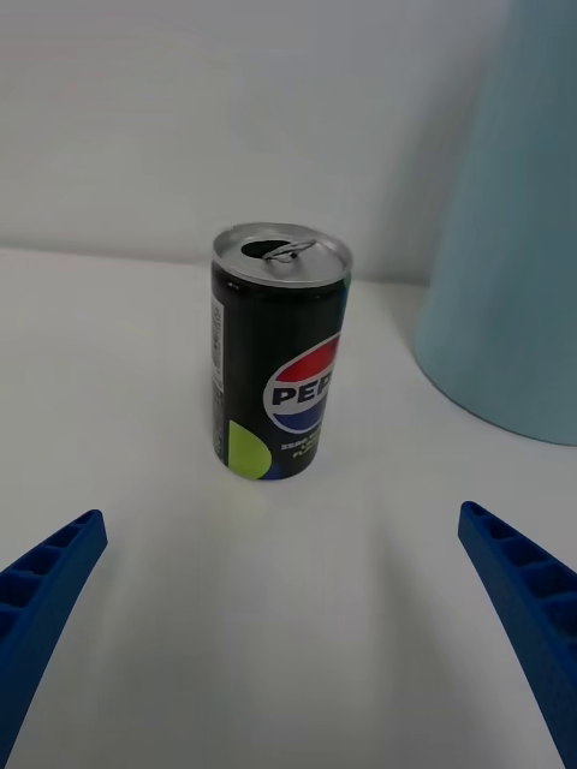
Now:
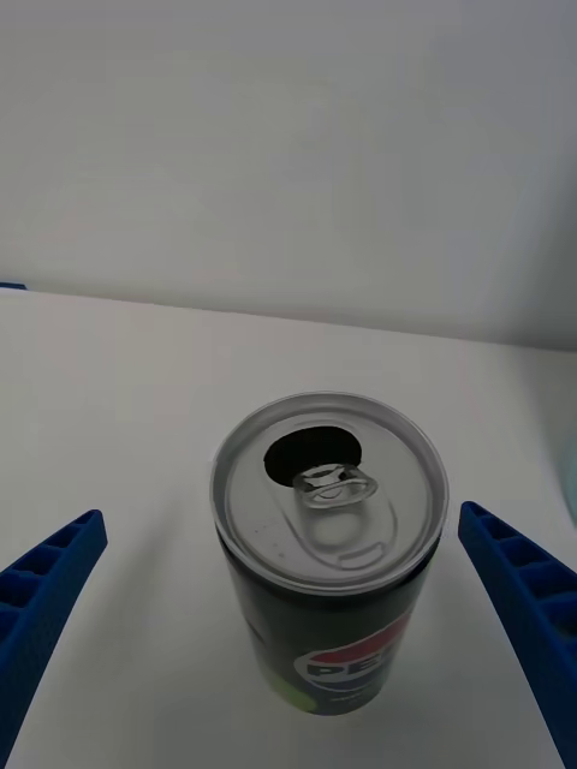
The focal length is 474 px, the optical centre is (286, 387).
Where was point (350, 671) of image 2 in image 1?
[299, 398]
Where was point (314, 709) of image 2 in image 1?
[269, 472]
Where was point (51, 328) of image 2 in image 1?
out of view
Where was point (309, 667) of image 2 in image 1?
[274, 392]
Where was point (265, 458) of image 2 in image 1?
[241, 249]
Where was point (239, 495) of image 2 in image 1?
[228, 259]
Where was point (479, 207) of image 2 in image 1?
[346, 174]
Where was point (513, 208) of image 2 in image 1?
[369, 175]
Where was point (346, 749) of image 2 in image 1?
[295, 497]
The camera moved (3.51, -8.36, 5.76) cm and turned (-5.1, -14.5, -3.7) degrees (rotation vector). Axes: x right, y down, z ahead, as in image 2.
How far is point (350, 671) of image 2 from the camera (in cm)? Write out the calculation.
Match in image 1: (299, 398)
Lens distortion: small
Corrected for the turn = (299, 398) rotated by (5.1, 14.5, 3.7) degrees = (423, 360)
Parallax in y = 360 - 671 = -311 px
Pixels from centre = 360 - 387 = -27 px
Depth = (focal length · move down - pixels from centre · move ahead) / parallax = (474 · (-8.36) - (-27) · 5.76) / (-311) = (-3962.64 - (-155.52)) / (-311) = -3807.12 / (-311) = 12.2 cm
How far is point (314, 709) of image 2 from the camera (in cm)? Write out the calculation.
Match in image 1: (269, 472)
Lens distortion: small
Corrected for the turn = (269, 472) rotated by (5.1, 14.5, 3.7) degrees = (386, 433)
Parallax in y = 433 - 709 = -276 px
Pixels from centre = 433 - 387 = 46 px
Depth = (focal length · move down - pixels from centre · move ahead) / parallax = (474 · (-8.36) - 46 · 5.76) / (-276) = (-3962.64 - 264.96) / (-276) = -4227.6 / (-276) = 15.3 cm
